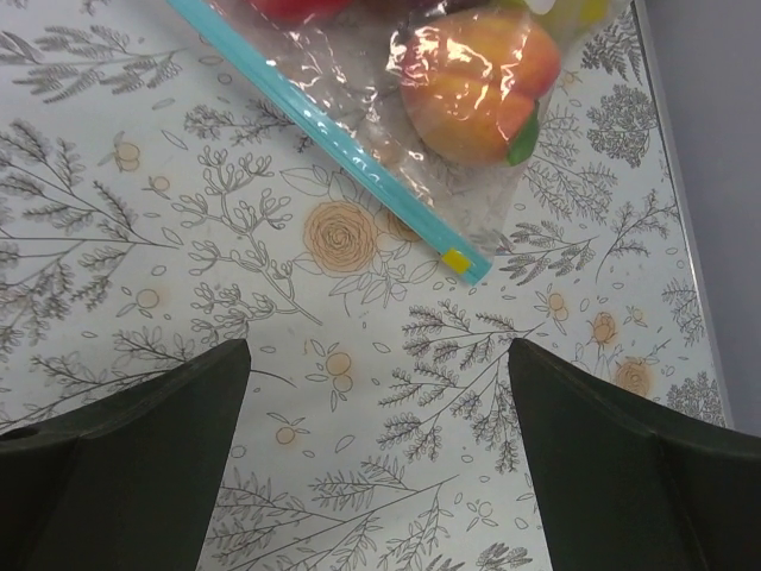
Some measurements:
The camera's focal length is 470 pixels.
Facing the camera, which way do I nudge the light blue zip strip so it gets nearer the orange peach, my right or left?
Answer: Left.
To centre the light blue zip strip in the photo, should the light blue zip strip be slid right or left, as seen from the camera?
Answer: Right.
